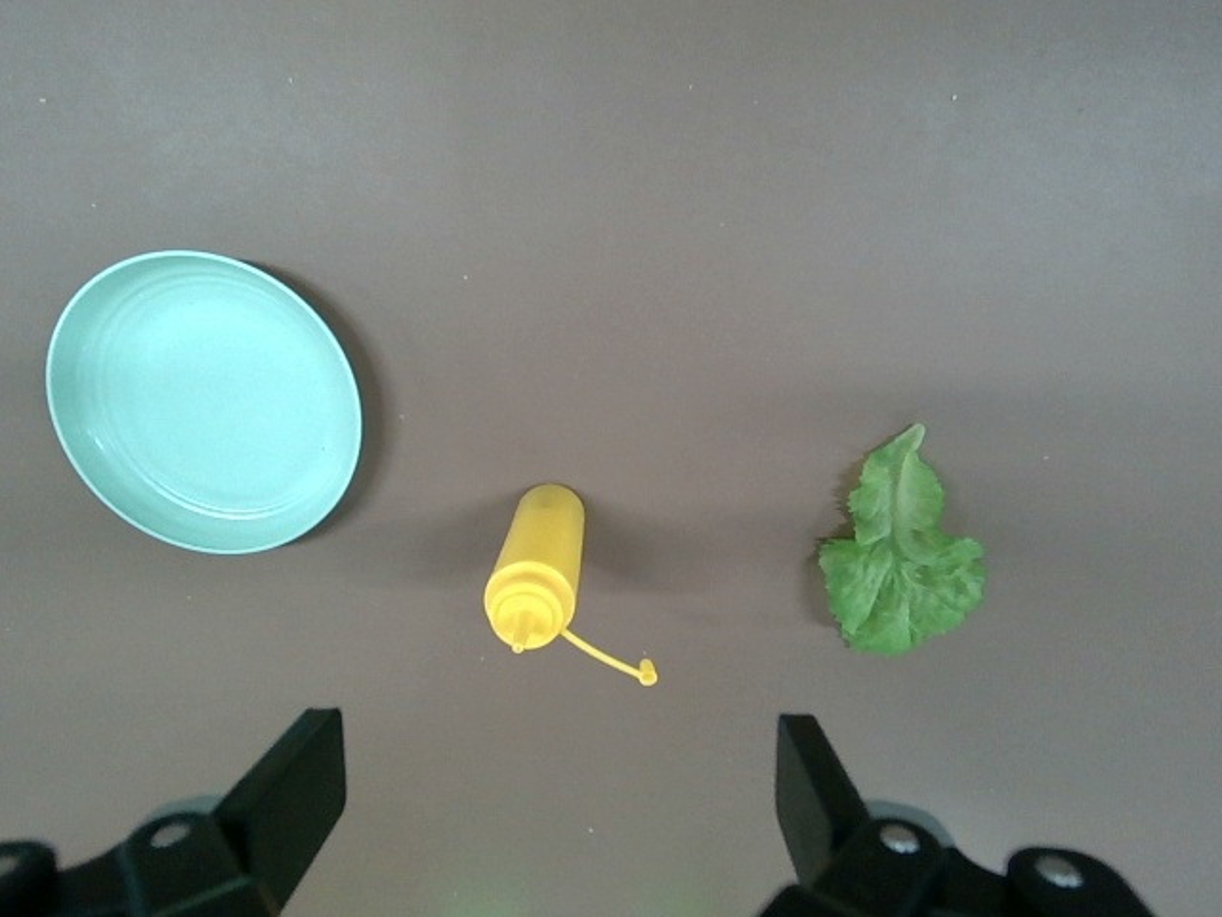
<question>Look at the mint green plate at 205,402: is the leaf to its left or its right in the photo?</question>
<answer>right</answer>
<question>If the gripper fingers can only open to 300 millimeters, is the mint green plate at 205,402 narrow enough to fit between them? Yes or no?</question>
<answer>yes</answer>
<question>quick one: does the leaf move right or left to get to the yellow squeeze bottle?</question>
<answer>left</answer>
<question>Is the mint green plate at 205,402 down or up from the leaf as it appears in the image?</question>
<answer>up</answer>
